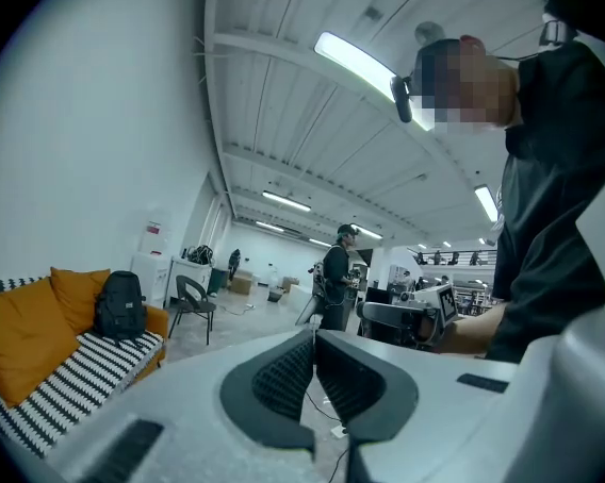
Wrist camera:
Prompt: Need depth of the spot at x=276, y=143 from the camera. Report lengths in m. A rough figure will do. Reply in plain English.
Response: 2.3 meters, roughly.

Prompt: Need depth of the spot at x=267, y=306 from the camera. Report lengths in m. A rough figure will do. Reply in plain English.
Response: 3.8 meters, roughly.

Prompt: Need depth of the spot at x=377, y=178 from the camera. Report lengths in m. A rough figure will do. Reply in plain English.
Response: 2.5 meters, roughly.

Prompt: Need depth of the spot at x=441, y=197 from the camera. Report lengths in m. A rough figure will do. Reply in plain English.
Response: 2.4 meters, roughly.

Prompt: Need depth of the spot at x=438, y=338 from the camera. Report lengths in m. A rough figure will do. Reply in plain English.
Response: 0.2 meters, roughly.

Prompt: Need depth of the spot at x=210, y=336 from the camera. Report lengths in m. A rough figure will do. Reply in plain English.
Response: 1.7 meters, roughly.

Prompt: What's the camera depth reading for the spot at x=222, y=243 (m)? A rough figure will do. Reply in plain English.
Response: Its depth is about 4.7 meters.

